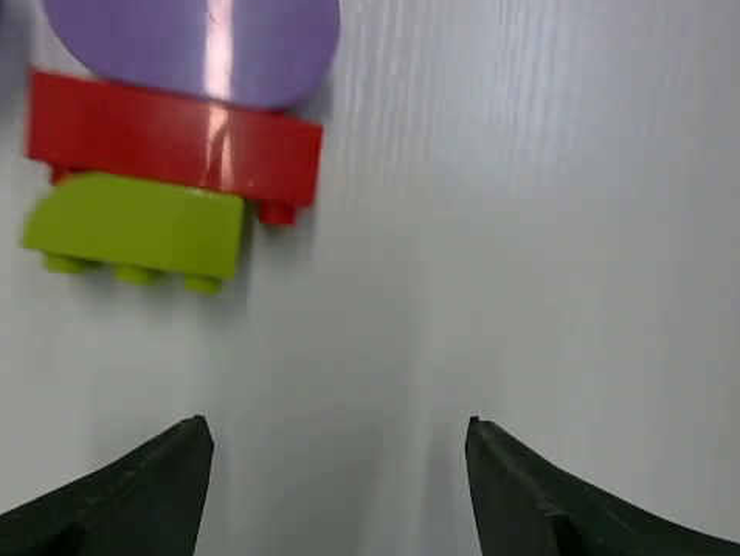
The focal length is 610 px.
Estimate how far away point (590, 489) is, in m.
0.099
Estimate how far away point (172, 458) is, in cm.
12.4
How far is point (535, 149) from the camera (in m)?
0.179
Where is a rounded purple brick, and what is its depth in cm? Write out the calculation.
Position in the image: (256, 48)
Endpoints: (69, 48), (335, 48)
Size in the image = 335 - 69 = 266 px
Actual size: about 5.7 cm
Depth = focal length * actual size / size in the image = 610 * 5.7 / 266 = 13.1 cm
